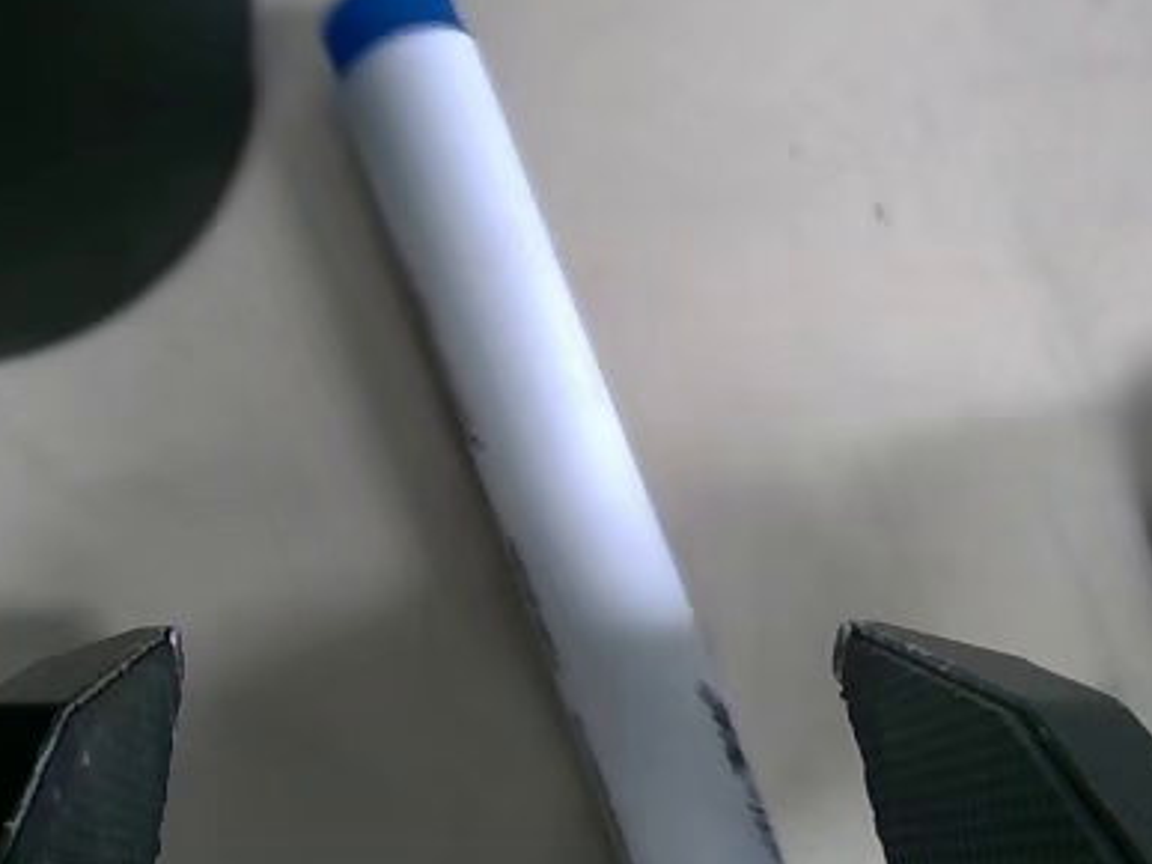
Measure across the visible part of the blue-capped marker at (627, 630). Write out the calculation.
Actual size ≈ 1.3 cm
Endpoints: (547, 661), (689, 607)
Size in the image = √((689 - 547)² + (661 - 607)²) = 152 px
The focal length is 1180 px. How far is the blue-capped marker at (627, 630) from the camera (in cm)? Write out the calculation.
Distance from the camera = focal length · actual size / size in the image = 1180 · 1.3 / 152 = 10.1 cm
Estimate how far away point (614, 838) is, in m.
0.106
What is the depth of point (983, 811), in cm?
8.1
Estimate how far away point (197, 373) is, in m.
0.111
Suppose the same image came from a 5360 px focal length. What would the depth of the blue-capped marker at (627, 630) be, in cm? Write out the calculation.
Distance from the camera = focal length · actual size / size in the image = 5360 · 1.3 / 152 = 45.8 cm
